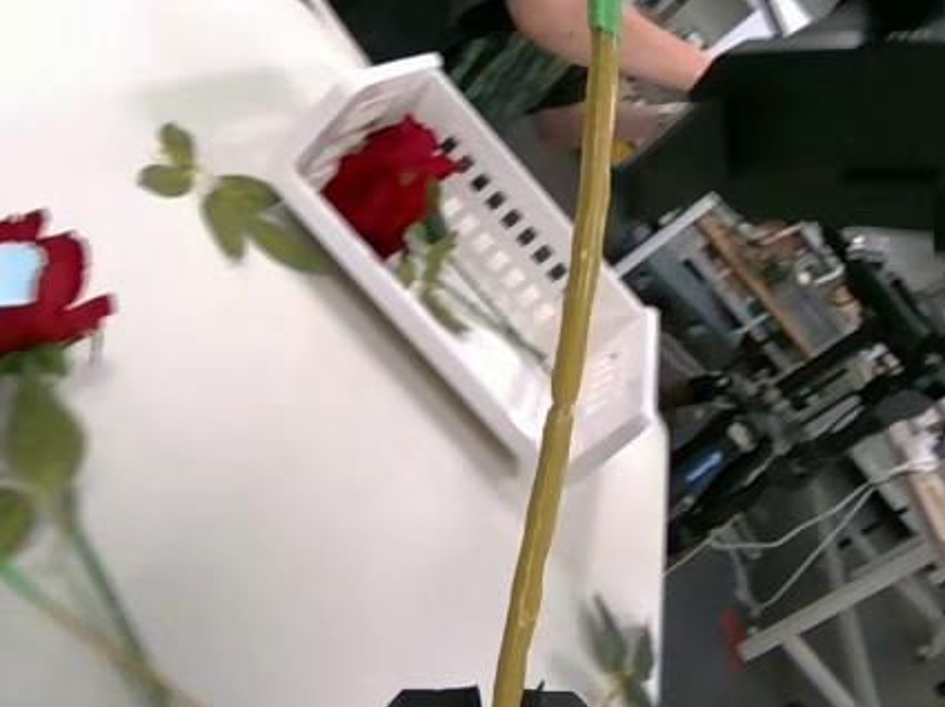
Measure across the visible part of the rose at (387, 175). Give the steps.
Physical span ≈ 7.6 cm
Endpoints: (359, 147), (425, 213)
Apparent span = √((425 - 359)² + (213 - 147)²) = 93 px
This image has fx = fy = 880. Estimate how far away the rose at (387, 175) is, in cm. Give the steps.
Distance = focal length · physical span / apparent span = 880 · 7.6 / 93 = 71.9 cm
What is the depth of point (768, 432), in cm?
128.7
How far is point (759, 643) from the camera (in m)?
2.699
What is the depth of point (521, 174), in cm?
90.4
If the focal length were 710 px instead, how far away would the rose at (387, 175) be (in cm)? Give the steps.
Distance = focal length · physical span / apparent span = 710 · 7.6 / 93 = 58.0 cm
